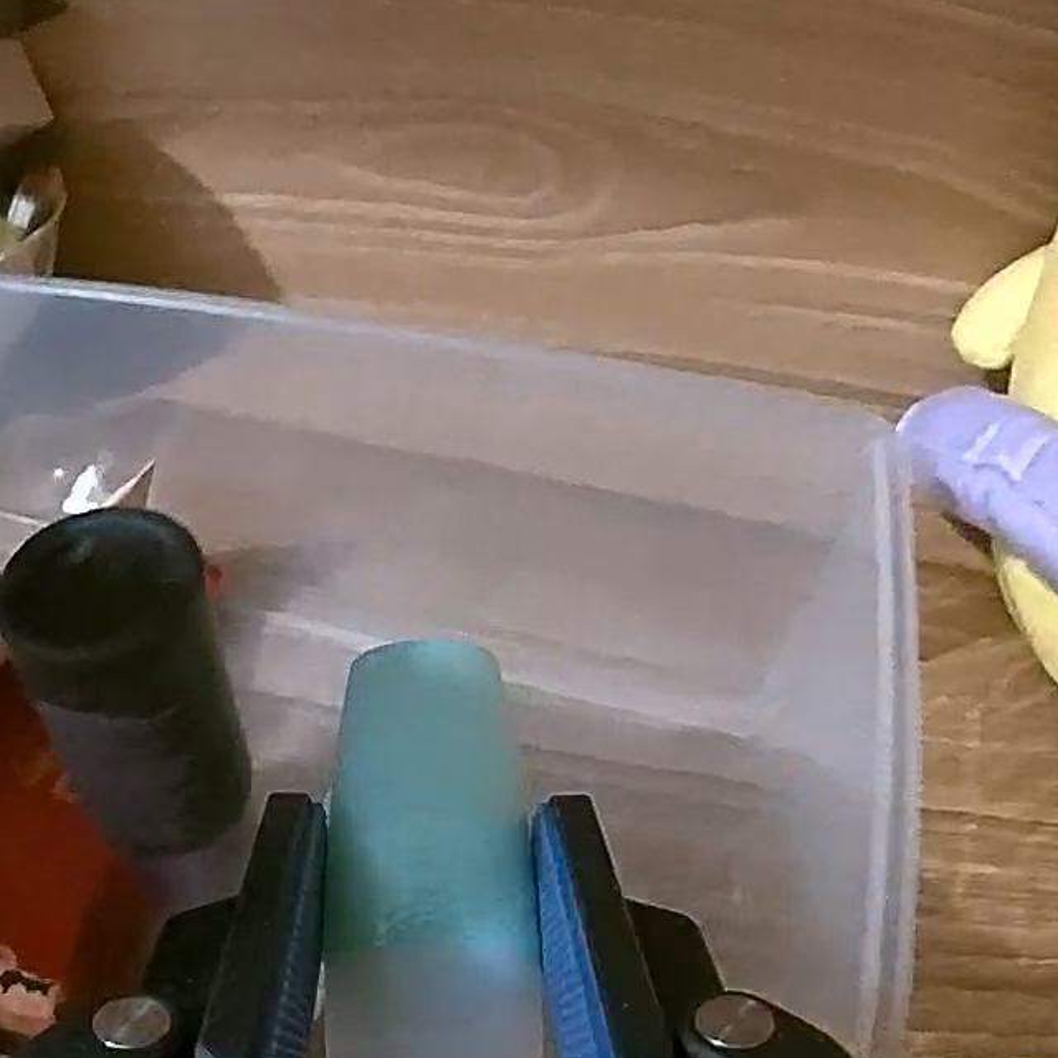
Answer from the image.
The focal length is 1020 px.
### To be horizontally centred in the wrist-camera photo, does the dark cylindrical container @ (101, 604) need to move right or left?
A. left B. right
B. right

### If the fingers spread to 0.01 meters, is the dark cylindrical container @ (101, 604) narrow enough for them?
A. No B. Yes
A. No

